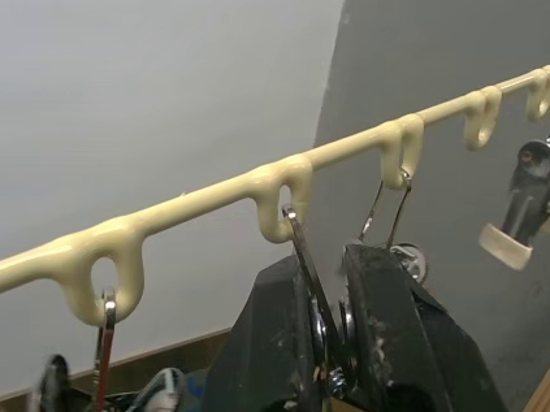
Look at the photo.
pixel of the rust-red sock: not in the image
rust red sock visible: 0
